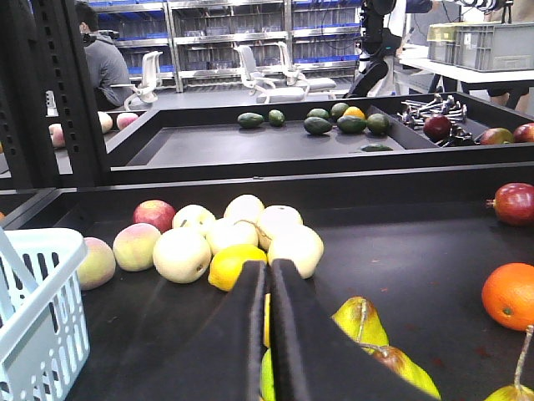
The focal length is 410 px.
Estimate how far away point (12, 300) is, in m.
0.497
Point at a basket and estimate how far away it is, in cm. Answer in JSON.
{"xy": [43, 330], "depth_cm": 38.4}
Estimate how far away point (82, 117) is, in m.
0.829
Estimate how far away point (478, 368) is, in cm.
45.0
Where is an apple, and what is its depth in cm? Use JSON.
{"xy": [134, 242], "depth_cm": 65.4}
